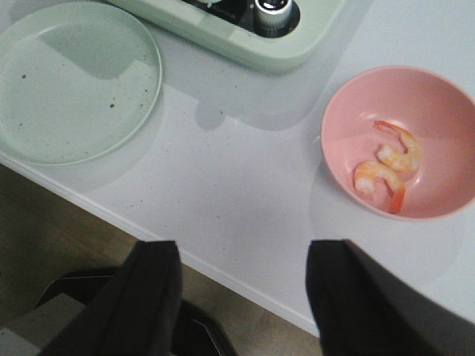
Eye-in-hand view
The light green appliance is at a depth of 0.331 metres.
